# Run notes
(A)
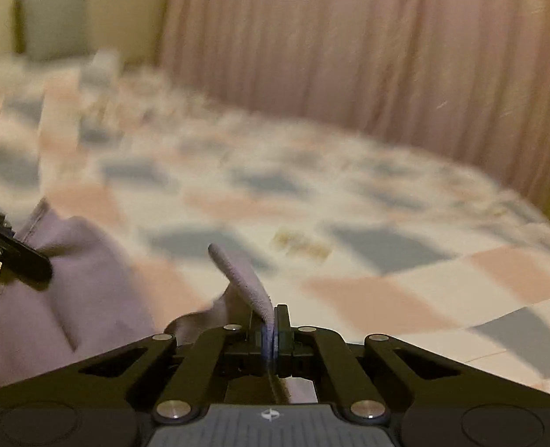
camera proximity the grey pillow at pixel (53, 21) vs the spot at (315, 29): the grey pillow at pixel (53, 21)
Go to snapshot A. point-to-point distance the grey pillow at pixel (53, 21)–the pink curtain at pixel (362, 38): 1578 millimeters
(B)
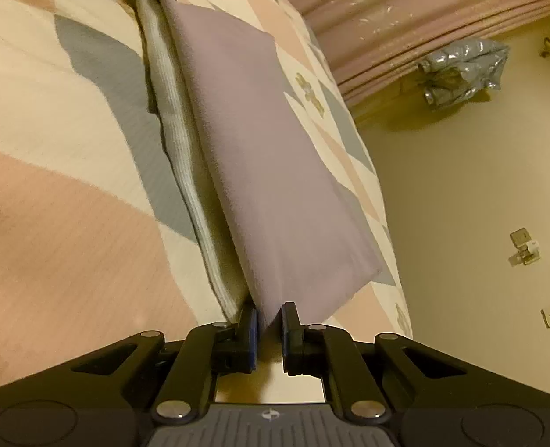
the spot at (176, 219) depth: 132 millimeters
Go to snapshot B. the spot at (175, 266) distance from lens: 119 millimeters
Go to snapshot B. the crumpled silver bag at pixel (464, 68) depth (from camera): 1459 millimeters
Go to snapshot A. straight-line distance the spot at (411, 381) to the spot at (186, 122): 1110 millimeters
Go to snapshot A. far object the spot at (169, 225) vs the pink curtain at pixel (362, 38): the pink curtain at pixel (362, 38)
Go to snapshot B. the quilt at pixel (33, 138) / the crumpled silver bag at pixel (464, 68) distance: 1989 millimeters
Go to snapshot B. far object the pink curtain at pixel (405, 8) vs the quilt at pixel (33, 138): the pink curtain
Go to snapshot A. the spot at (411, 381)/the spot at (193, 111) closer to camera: the spot at (411, 381)
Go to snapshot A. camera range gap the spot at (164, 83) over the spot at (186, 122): 246 millimeters
